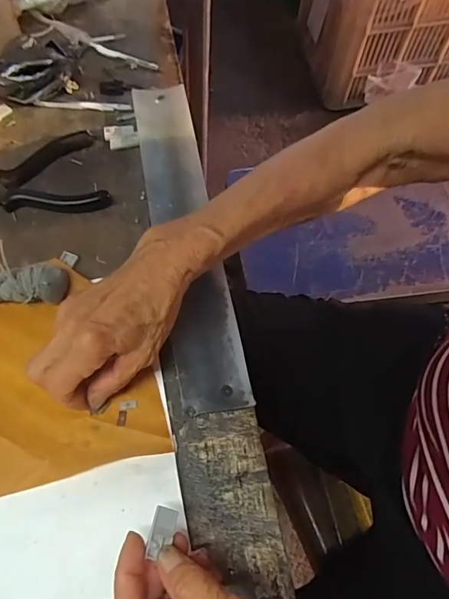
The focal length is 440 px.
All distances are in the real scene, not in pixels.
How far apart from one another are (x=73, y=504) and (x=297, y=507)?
320 millimetres

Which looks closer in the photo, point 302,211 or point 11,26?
point 302,211

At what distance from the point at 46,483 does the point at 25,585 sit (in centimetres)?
6.2

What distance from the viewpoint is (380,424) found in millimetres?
452

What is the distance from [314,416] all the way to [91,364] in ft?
0.902

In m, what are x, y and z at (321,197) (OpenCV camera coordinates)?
(0.064, -0.066, 0.336)

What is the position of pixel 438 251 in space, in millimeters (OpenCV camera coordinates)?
(466, -90, 1085)

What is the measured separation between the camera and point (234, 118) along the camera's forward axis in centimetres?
148.0

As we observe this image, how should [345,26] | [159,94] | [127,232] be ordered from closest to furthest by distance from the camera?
[127,232]
[159,94]
[345,26]

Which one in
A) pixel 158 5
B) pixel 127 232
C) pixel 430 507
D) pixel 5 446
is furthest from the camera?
pixel 158 5

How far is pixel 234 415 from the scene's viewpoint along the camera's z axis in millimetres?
306

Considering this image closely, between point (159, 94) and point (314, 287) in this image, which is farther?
point (314, 287)

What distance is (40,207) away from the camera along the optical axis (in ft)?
1.295

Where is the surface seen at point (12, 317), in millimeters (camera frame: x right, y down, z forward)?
(-171, 18, 336)

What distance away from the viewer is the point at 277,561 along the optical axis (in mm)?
260

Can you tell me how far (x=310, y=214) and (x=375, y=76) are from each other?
1.241m

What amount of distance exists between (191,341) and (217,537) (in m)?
0.135

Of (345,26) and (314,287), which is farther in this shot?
(345,26)

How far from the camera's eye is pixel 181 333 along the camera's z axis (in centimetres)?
32.4

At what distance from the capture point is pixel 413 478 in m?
0.340

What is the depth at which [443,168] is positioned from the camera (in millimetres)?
339

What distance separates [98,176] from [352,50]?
1.159 m

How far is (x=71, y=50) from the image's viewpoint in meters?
0.504
